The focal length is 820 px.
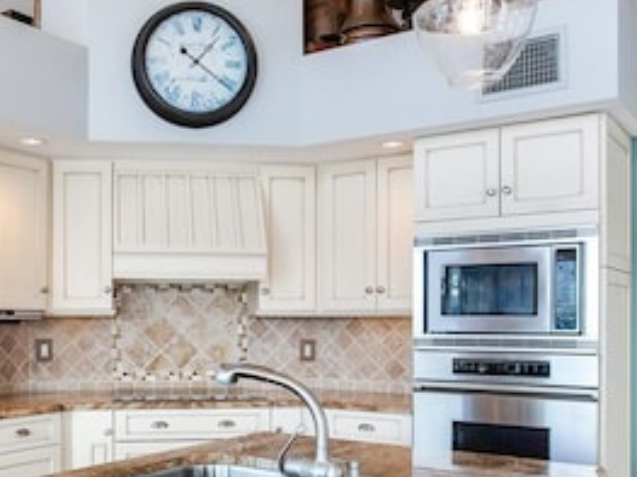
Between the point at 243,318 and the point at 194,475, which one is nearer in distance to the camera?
the point at 194,475

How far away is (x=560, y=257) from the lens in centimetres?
359

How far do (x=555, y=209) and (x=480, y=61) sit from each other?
1303mm

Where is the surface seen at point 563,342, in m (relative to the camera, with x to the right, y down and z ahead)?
(0.99, 0.44, 3.56)

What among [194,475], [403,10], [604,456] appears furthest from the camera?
[403,10]

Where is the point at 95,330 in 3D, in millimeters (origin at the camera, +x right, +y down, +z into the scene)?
(-1267, 522, 4486)

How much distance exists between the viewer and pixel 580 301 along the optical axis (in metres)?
3.54

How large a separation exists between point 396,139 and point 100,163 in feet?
4.89

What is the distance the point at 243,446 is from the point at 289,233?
7.05 ft

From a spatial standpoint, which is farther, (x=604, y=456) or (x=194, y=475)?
(x=604, y=456)

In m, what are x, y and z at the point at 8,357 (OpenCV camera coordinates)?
(-1.68, 0.64, 4.19)

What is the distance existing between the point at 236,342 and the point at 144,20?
1871mm

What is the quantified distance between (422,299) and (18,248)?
1.97 metres

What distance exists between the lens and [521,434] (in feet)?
11.8

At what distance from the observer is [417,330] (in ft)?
12.7

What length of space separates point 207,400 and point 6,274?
3.94 feet

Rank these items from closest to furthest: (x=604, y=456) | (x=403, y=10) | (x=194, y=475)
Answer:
(x=194, y=475) < (x=604, y=456) < (x=403, y=10)

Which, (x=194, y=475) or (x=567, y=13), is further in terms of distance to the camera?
(x=567, y=13)

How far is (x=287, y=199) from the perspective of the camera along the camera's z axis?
14.7 ft

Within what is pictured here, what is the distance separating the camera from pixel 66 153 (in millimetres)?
4044

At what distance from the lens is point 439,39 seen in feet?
8.06

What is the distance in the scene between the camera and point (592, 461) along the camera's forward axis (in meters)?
3.49

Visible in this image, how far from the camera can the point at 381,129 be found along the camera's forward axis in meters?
3.91
